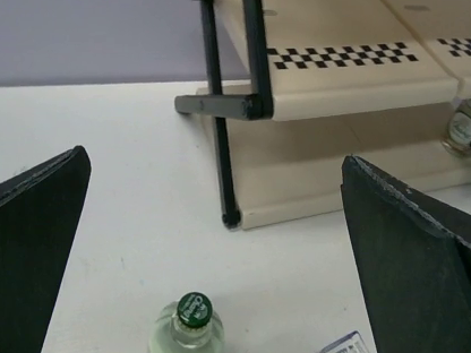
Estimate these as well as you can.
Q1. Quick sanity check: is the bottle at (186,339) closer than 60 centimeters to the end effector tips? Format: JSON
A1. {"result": true}

